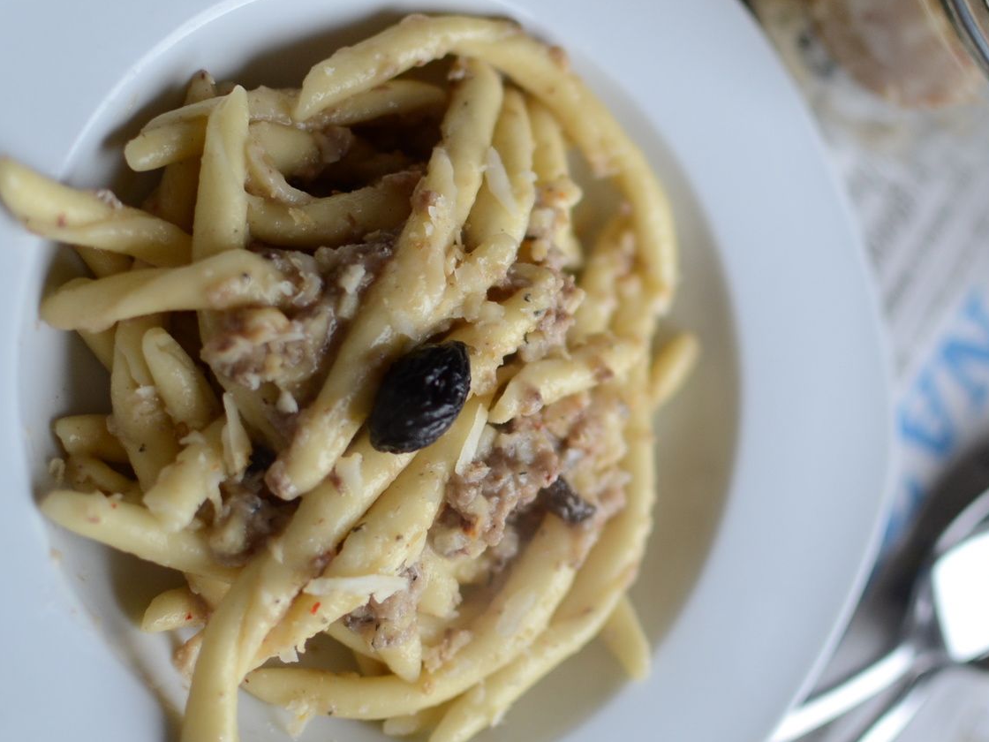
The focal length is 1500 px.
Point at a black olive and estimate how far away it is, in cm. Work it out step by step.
Location: (419, 397)
Endpoints: (377, 450), (464, 344)
Span in pixels = sqrt((464 - 377)**2 + (450 - 344)**2) = 137 px
Physical span ~ 2.1 cm
Distance = focal length * physical span / span in pixels = 1500 * 2.1 / 137 = 23.0 cm
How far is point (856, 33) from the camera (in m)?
0.308
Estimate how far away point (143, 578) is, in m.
0.246
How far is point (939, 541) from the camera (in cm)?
35.6
